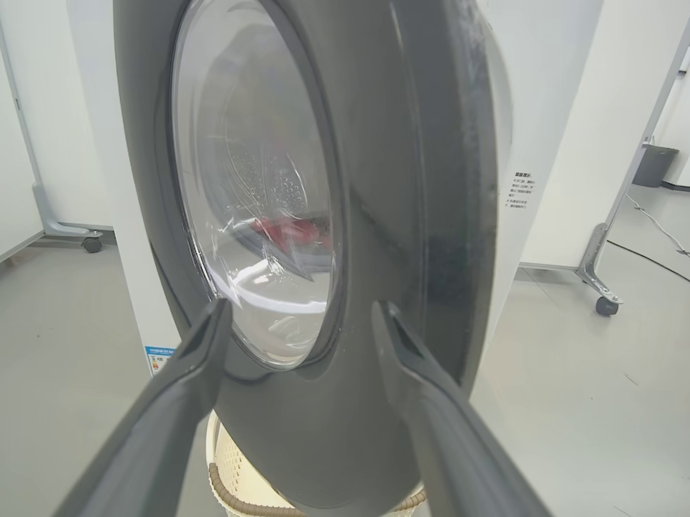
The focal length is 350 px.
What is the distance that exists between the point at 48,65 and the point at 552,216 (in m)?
1.577

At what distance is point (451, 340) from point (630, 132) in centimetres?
125.7

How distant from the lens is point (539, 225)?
3.879ft

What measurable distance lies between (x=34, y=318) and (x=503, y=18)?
1142 mm

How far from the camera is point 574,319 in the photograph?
3.639 ft

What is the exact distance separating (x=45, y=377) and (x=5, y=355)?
5.83 inches

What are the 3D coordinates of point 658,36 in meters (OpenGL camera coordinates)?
(0.778, 0.555, -0.927)

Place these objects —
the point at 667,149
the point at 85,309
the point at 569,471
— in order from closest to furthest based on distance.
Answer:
the point at 569,471 < the point at 85,309 < the point at 667,149

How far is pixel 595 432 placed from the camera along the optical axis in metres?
0.709

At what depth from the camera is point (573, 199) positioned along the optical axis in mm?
1144

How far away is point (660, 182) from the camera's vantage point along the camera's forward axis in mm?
3044

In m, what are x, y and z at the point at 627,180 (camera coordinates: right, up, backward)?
(0.836, 0.230, -1.114)

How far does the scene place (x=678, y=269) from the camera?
1.558 meters

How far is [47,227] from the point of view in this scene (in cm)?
108.9

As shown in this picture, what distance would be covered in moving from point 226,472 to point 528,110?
578mm

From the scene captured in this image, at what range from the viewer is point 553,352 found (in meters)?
0.940

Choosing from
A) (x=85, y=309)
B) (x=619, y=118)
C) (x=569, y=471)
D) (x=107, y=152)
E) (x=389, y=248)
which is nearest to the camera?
(x=389, y=248)

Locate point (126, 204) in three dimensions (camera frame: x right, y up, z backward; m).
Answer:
(-0.306, 0.076, -0.466)

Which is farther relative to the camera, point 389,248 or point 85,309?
point 85,309

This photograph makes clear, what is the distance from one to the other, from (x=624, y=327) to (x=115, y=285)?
1.537m

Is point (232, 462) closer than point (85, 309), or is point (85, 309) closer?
point (232, 462)

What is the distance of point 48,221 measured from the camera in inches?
42.74

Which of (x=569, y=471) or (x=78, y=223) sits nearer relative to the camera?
(x=569, y=471)
